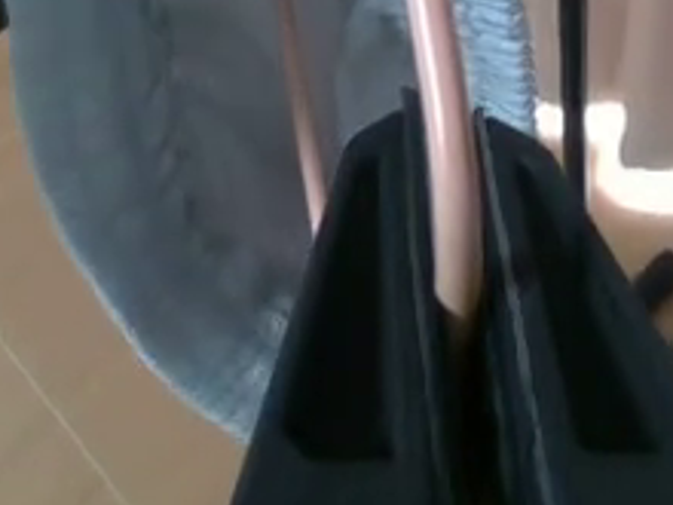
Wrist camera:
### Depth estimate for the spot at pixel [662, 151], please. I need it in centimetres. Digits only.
118

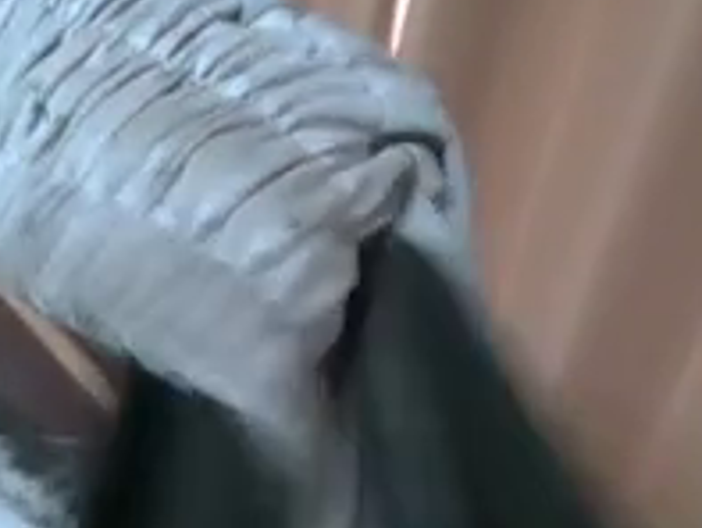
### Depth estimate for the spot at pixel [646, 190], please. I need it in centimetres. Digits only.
79

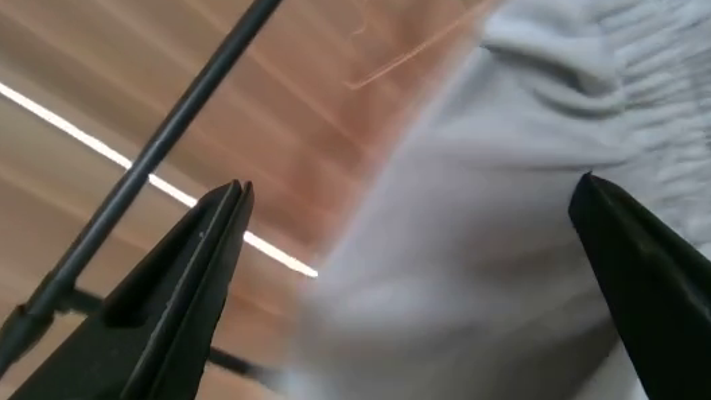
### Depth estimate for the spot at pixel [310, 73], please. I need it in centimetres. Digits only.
76

